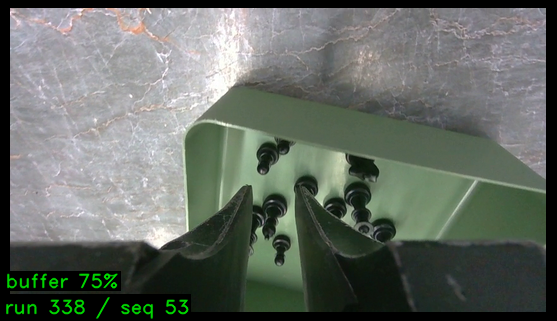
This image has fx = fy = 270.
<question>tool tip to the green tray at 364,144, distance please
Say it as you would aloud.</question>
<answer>five centimetres</answer>
